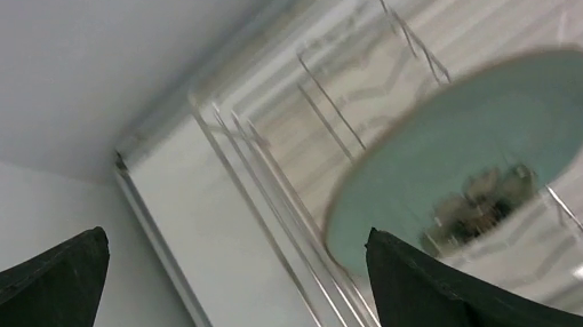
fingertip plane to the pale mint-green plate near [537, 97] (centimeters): 11.2
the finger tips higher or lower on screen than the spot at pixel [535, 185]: lower
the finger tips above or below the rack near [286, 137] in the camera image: below
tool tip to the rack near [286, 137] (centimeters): 31.7
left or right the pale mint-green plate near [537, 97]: right
